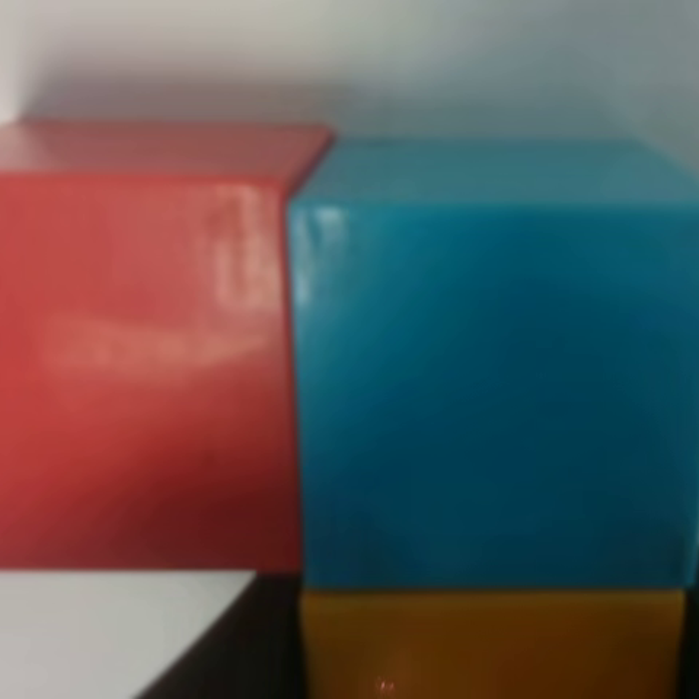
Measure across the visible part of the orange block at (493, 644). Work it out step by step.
Physical size ≈ 4.1 cm
Edge pixels: (303, 644), (680, 644)
Size in the image = 680 - 303 = 377 px
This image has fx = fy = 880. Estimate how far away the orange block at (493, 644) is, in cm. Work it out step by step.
Depth = focal length · physical size / size in the image = 880 · 4.1 / 377 = 9.6 cm
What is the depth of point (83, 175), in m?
0.078
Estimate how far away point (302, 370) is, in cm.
8.5
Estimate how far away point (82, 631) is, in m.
0.092
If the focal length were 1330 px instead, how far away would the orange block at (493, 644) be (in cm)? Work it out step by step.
Depth = focal length · physical size / size in the image = 1330 · 4.1 / 377 = 14.5 cm
